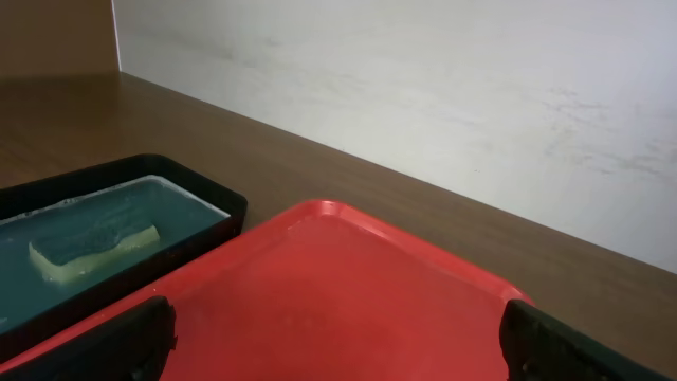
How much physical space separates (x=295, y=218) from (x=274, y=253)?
7.2 centimetres

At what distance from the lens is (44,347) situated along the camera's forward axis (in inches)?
9.04

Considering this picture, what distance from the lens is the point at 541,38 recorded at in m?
0.490

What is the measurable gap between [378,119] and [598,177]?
0.363 metres

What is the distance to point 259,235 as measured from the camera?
1.280 ft

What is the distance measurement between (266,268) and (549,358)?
31.3cm

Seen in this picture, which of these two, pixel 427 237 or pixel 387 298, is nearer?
pixel 387 298

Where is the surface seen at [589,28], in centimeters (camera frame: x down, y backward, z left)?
(-21.9, -46.1, -34.5)

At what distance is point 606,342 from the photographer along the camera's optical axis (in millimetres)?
357

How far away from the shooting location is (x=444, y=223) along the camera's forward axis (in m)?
0.520

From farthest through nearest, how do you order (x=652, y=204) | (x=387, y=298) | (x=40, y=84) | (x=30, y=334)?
(x=40, y=84) > (x=652, y=204) > (x=387, y=298) > (x=30, y=334)

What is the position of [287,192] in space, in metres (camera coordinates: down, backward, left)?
(0.004, -0.521, 0.073)

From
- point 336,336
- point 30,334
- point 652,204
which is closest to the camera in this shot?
point 30,334

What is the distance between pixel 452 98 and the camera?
576 millimetres

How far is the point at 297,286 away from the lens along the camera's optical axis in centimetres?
34.6

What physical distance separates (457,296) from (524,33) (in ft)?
1.292

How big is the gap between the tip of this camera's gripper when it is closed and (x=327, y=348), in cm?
21.7

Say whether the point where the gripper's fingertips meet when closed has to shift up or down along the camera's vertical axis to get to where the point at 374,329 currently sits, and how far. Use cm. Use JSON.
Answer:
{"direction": "down", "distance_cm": 9.4}

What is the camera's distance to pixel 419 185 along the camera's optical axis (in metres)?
0.625

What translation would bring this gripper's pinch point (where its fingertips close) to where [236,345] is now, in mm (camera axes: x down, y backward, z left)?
(91, -181, 80)

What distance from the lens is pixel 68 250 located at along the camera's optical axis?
0.302 m

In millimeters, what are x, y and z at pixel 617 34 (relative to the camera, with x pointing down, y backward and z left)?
(-205, -451, -373)

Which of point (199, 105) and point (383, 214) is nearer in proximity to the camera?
point (383, 214)

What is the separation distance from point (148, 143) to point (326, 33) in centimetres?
37.5

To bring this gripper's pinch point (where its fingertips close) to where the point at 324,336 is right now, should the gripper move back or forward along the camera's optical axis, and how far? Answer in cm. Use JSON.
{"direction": "forward", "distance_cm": 20.4}

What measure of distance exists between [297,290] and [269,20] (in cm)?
57.0

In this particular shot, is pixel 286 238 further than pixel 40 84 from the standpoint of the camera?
No
